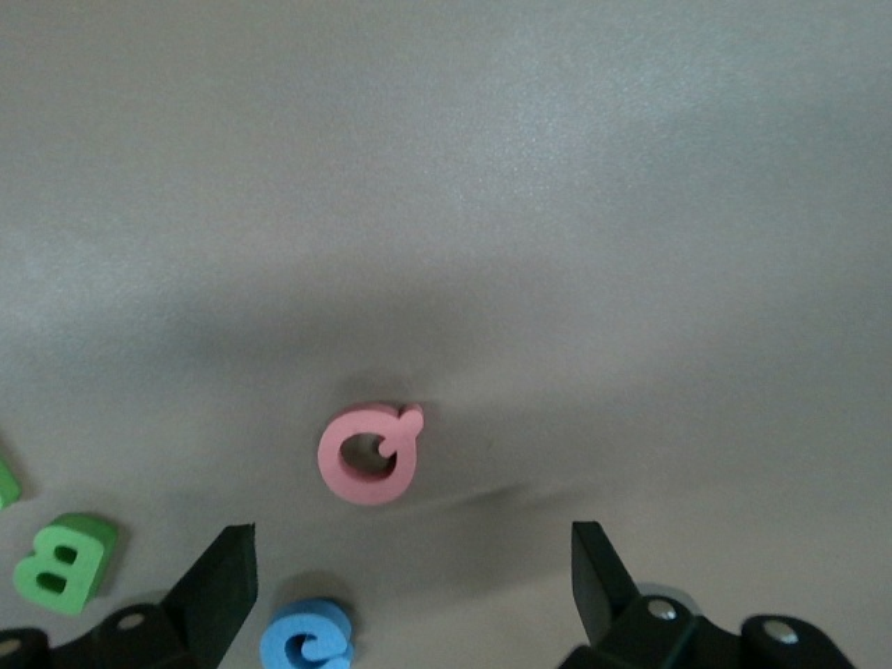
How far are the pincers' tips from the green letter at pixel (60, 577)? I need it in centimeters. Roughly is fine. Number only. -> 13
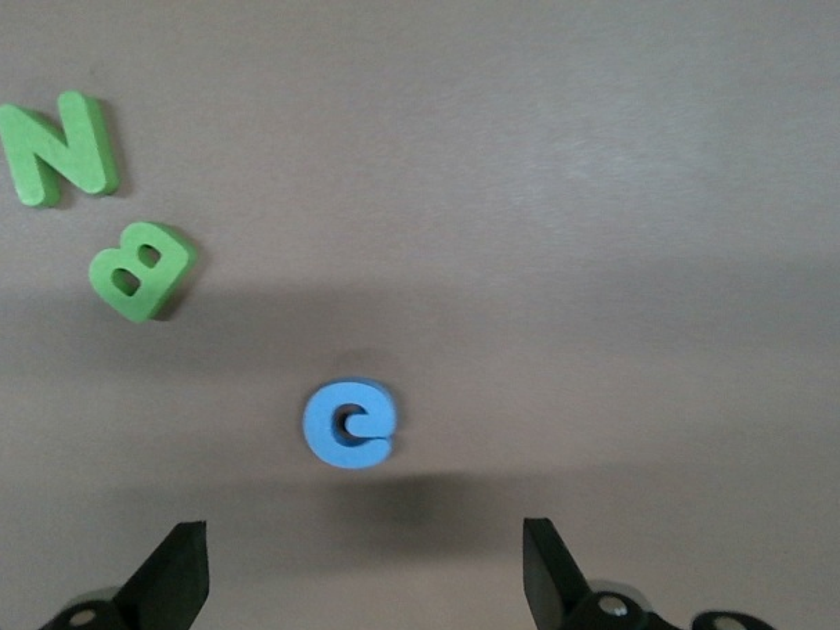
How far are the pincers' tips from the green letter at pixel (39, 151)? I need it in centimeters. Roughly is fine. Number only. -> 16
